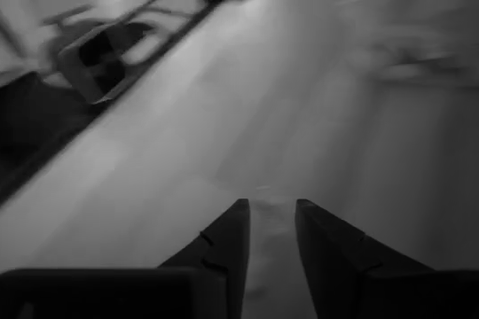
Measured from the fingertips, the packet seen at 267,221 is 0.046 metres away.
